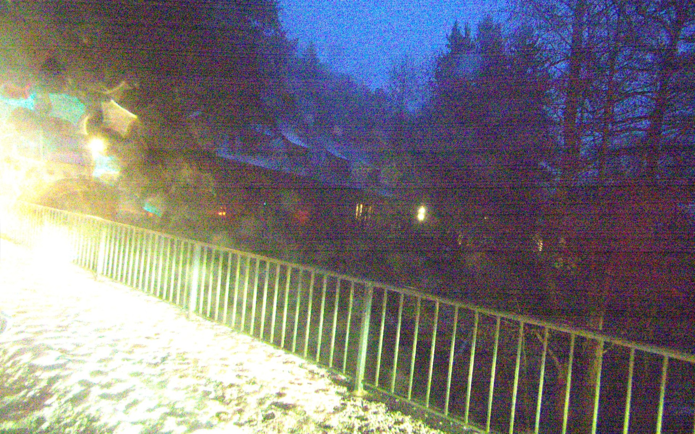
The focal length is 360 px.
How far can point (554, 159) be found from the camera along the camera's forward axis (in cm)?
778

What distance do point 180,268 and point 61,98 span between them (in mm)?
7772

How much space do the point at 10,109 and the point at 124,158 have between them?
11.5ft

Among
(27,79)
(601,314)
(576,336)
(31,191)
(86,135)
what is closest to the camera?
(601,314)

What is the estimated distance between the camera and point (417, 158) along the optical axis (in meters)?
22.7

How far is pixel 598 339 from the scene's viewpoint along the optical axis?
8.52 metres

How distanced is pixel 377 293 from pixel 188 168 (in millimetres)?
12118

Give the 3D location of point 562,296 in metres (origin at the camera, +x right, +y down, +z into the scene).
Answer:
(5.94, 1.86, 9.95)

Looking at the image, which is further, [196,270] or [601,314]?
[196,270]

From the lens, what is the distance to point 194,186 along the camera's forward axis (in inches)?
835

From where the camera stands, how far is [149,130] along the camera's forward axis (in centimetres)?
1071

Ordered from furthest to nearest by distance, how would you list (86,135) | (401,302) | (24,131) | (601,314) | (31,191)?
1. (401,302)
2. (86,135)
3. (31,191)
4. (24,131)
5. (601,314)

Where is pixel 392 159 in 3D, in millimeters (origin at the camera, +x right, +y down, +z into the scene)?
(2908, -4286, 23653)

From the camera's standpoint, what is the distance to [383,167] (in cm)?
2379

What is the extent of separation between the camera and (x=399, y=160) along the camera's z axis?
22.9 meters

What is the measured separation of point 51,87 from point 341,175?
11064mm

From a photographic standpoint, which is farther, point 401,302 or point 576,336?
point 401,302

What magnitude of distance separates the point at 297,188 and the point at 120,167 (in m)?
7.19

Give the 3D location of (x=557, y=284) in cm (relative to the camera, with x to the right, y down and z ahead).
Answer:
(587, 157, 1005)

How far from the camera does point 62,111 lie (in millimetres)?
13087

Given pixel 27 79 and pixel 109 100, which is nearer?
pixel 27 79

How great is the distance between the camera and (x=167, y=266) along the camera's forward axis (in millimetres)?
11770

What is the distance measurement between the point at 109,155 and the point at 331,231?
8.80 metres
